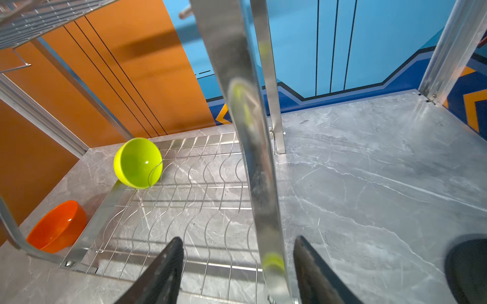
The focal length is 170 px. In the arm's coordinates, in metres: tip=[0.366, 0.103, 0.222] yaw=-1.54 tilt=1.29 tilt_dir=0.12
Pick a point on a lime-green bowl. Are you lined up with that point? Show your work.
Lime-green bowl: at (137, 162)
Where the gripper would land if lowered straight down: (281, 303)
Offset right in the image ≈ -0.299 m
Offset up in the image ≈ 0.244 m
Image right, in the arm's axes = (cos(yaw), sin(yaw)) = (cos(-1.54), sin(-1.54)) = (0.031, -1.000)
Image up, in the arm's axes = (-sin(yaw), cos(yaw)) = (1.000, 0.031)
Move = offset right * image right + offset up * image up = -0.299 * (0.031, -1.000) + 0.244 * (1.000, 0.031) = (0.235, 0.307) m
Target = tip + move = (0.366, 0.103) + (0.235, 0.307) = (0.601, 0.410) m
Length of the move = sqrt(0.235^2 + 0.307^2) = 0.387 m
Lined up (within 0.02 m)? 0.387 >= 0.02, so no
